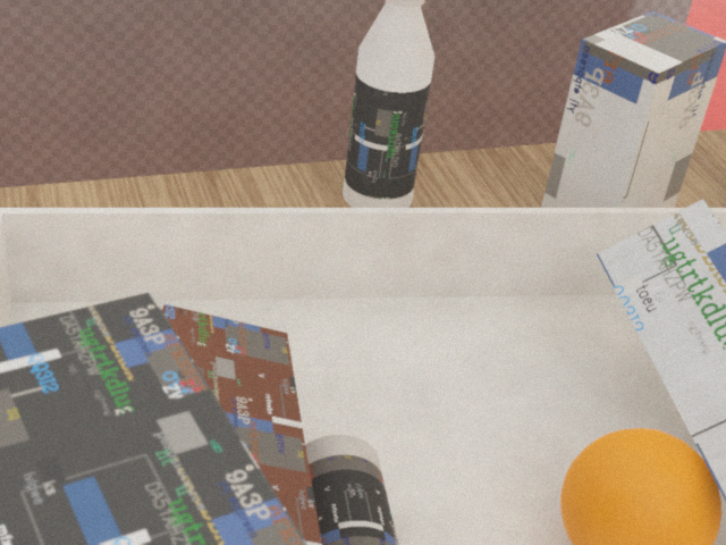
The point at (377, 76) further away than the point at (192, 354)?
Yes.
Is the box @ (633, 115) located more distant from the camera compared to the point at (286, 181)?
No.
For this image, is the point at (295, 76) less than 30 inches away from the camera?
No.
